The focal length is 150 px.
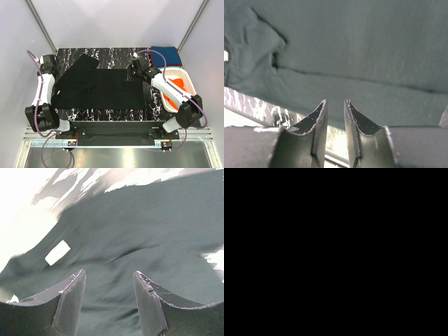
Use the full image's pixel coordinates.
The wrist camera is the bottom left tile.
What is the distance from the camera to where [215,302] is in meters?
0.39

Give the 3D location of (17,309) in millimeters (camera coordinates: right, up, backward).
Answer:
(-29, -18, -44)

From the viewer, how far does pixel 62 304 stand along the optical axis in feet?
0.27

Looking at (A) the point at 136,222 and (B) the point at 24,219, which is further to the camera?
(A) the point at 136,222

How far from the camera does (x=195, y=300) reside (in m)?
0.38

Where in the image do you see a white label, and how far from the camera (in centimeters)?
[57, 253], 29.1 centimeters

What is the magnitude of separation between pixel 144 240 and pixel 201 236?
148 millimetres

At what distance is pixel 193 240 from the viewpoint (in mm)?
350

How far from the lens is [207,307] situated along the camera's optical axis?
40 mm

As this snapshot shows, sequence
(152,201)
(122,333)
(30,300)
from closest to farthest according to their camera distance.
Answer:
(30,300)
(152,201)
(122,333)

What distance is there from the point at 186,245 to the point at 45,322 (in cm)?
35.5

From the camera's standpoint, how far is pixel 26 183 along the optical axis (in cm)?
26.3

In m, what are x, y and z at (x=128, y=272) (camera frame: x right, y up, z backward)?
(0.036, -0.045, -0.327)

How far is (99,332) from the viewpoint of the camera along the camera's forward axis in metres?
0.33

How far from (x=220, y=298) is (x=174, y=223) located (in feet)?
0.83

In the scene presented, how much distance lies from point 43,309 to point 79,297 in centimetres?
6.8

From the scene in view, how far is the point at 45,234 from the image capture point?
0.28 metres

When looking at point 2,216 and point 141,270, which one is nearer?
point 2,216
